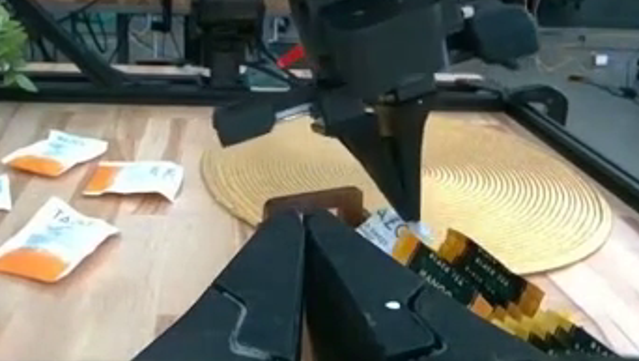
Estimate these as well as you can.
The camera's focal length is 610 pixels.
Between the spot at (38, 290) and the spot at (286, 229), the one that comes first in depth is the spot at (286, 229).
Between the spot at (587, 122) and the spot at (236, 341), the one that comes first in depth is the spot at (236, 341).
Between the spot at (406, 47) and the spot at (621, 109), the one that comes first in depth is the spot at (406, 47).
